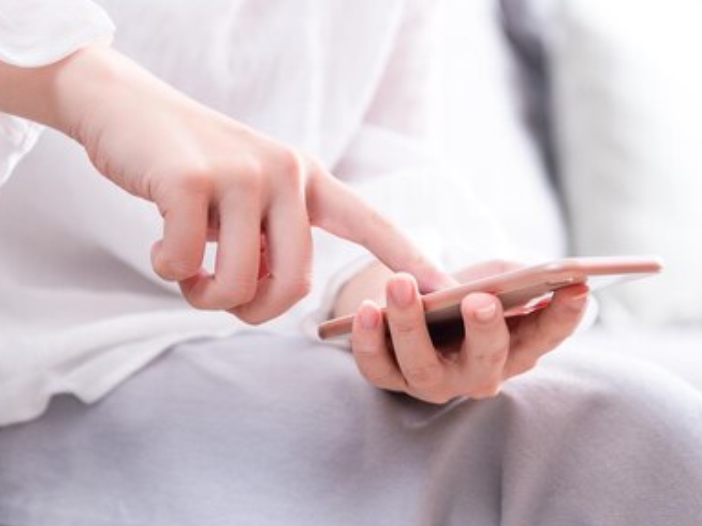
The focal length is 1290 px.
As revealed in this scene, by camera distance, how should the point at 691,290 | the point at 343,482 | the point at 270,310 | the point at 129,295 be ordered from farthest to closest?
the point at 691,290
the point at 129,295
the point at 343,482
the point at 270,310

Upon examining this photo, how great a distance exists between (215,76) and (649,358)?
588 millimetres

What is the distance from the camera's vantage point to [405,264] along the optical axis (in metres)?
0.66

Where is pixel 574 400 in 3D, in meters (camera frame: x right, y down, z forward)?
(0.12, 0.07, 0.69)

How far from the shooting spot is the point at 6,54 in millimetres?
591

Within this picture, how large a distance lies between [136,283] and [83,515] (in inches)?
8.2

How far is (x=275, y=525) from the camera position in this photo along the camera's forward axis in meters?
0.72

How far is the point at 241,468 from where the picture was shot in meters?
0.75

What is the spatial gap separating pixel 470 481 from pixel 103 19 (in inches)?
12.3

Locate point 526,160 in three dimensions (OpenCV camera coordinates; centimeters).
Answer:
(22, -13, 162)

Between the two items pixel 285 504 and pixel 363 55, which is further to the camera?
pixel 363 55

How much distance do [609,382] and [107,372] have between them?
0.31 m

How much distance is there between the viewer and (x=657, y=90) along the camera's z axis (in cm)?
157

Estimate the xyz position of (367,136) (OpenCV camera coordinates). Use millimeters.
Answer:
(13, -99, 1008)

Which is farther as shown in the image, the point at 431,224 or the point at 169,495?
the point at 431,224

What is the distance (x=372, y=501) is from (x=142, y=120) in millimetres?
253

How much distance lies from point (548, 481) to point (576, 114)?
97cm

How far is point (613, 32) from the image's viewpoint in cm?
159

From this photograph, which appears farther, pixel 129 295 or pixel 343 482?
pixel 129 295

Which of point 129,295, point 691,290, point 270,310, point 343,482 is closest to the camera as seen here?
point 270,310

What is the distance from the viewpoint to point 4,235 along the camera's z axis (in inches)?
35.9

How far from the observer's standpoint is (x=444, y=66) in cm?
160

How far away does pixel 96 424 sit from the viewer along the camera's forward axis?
0.80 meters
